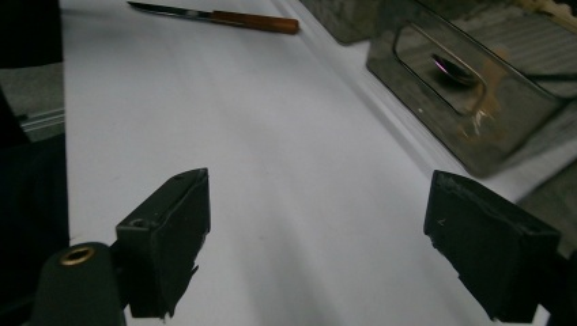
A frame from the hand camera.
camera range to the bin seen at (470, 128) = 0.20 m
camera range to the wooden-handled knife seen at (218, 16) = 0.32 m
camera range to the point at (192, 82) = 0.27 m
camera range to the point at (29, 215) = 0.24 m
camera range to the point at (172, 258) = 0.07 m
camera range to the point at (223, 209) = 0.19 m
